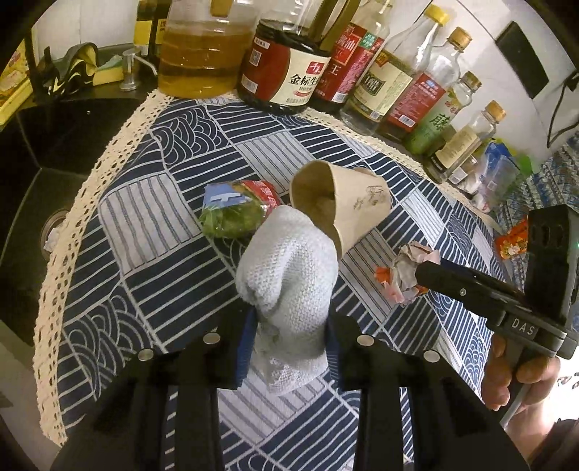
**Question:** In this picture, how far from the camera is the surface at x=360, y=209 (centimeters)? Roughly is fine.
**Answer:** approx. 17 centimeters

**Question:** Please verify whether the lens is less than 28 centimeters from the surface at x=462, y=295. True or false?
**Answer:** true

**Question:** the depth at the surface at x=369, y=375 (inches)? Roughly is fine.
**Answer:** approx. 2 inches

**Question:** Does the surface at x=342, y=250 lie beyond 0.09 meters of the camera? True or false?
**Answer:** true

